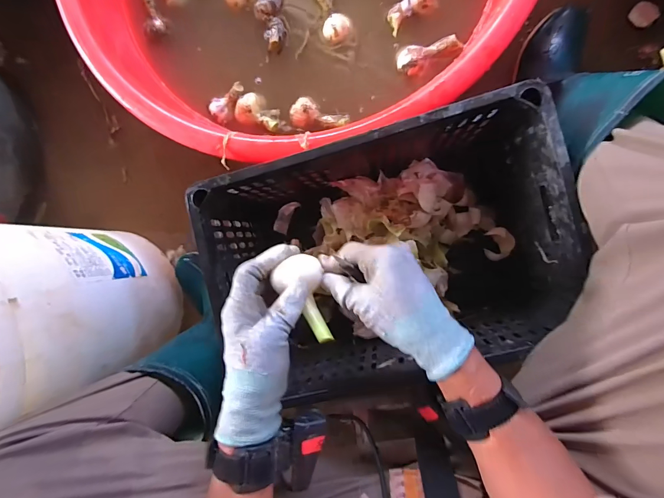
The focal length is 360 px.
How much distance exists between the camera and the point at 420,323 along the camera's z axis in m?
0.29

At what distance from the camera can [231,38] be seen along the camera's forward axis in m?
0.56

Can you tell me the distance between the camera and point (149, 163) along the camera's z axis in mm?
713

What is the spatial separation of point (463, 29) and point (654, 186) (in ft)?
1.15

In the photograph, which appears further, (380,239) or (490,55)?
(380,239)

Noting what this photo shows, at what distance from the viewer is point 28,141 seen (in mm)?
682

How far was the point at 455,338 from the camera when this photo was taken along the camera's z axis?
288 millimetres

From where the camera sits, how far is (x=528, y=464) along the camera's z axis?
0.27 m

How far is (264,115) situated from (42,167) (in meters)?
0.50

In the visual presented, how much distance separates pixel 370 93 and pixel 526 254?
1.079 feet

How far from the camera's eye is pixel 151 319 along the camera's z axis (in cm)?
58.8

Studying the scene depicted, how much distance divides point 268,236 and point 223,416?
0.37 meters

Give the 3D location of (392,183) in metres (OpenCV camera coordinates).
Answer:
(0.096, -0.105, 0.573)

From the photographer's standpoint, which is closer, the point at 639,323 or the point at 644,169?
the point at 639,323

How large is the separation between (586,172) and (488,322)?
0.23 metres

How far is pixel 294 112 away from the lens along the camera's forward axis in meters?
0.55

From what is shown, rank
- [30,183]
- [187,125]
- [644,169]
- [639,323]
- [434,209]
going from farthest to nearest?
[30,183], [434,209], [187,125], [644,169], [639,323]

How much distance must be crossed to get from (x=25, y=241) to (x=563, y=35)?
2.580ft

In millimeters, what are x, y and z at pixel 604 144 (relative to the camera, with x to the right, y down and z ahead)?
(280, -108, 369)

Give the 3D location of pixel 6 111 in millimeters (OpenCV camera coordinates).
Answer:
(-557, -235, 614)

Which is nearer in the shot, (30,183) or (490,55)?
(490,55)

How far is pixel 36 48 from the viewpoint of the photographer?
81.5cm

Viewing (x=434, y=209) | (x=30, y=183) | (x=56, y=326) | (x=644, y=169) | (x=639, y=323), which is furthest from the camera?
(x=30, y=183)
